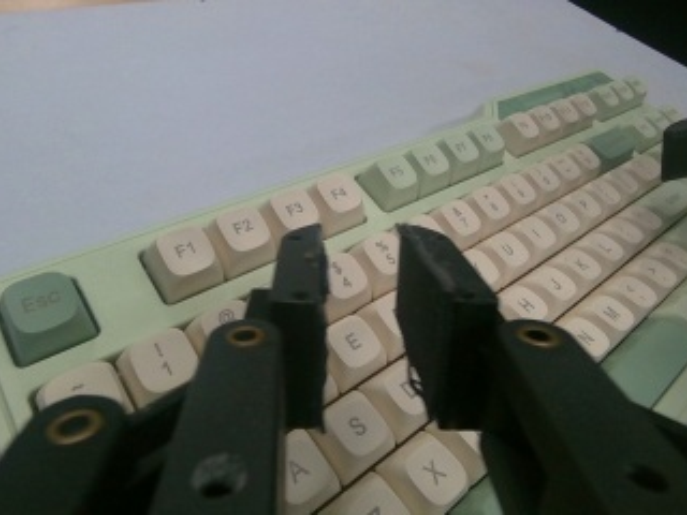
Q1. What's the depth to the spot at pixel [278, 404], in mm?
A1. Maybe 61mm.

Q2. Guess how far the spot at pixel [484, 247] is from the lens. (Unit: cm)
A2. Roughly 17.1cm.

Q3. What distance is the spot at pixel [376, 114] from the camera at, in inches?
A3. Depth: 10.7in.

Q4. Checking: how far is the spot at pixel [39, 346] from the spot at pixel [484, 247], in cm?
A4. 14.1cm

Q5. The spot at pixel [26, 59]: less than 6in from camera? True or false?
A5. False.

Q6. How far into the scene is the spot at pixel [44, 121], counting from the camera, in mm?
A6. It's 202mm away.

